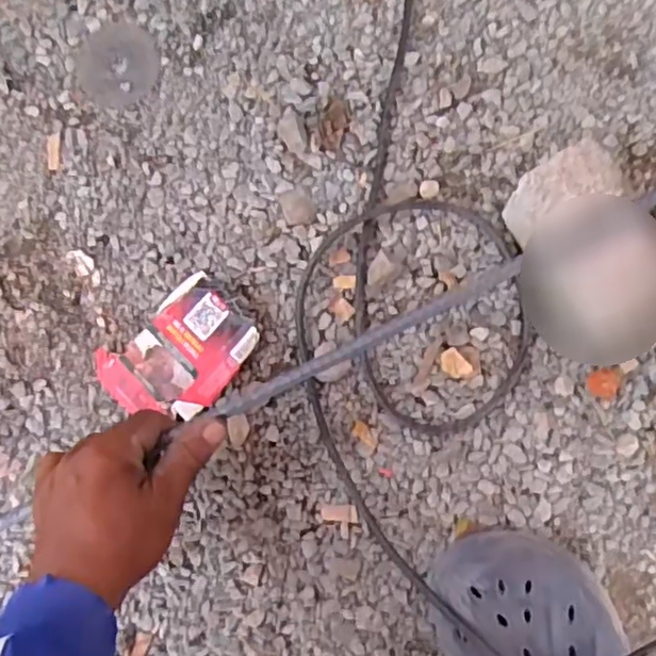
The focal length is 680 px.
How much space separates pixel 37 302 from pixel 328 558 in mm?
292

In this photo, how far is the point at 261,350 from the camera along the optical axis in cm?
49.4

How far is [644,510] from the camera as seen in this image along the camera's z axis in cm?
46.3

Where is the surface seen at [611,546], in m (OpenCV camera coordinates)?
(0.194, 0.150, 0.464)

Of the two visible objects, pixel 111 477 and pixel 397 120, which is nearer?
pixel 111 477

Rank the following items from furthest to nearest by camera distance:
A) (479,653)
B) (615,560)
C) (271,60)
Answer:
(271,60) → (615,560) → (479,653)

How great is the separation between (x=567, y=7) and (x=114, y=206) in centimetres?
36.7

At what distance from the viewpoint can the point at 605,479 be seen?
1.533 feet

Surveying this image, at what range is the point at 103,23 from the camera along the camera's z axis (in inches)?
20.99

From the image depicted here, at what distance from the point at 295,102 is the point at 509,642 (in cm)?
39.6

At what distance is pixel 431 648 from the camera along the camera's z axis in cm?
46.8

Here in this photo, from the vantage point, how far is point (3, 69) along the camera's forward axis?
1.774 ft

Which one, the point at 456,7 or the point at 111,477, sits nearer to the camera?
the point at 111,477

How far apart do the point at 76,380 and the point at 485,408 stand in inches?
11.91

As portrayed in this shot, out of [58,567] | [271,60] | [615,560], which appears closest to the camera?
[58,567]

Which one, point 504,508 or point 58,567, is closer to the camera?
point 58,567

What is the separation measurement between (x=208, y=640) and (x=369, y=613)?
115 mm

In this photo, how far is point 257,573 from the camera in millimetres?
474

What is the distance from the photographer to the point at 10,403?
51.3 cm

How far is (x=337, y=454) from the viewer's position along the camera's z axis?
1.546 feet

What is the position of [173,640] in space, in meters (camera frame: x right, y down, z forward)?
(-0.109, 0.221, 0.478)

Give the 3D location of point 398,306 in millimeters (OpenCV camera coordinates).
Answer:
(51, -16, 492)

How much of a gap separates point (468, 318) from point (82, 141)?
32.5 cm
